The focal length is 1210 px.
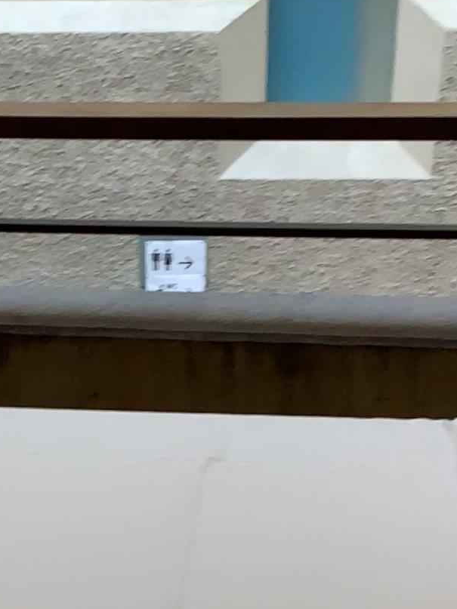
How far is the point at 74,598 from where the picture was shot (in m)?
1.25

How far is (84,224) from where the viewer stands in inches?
99.2

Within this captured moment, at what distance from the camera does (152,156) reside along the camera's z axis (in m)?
2.50

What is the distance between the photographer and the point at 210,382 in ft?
7.90

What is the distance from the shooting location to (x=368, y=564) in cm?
130

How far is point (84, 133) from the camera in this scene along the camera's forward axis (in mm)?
2463

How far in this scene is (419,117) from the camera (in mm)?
2428

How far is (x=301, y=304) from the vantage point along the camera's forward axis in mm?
2532

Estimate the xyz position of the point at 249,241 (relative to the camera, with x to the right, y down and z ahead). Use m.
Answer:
(0.04, -0.13, 2.52)

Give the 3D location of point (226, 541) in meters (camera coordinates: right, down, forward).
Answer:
(0.00, 0.27, 1.34)

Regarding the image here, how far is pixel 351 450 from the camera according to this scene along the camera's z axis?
1523mm
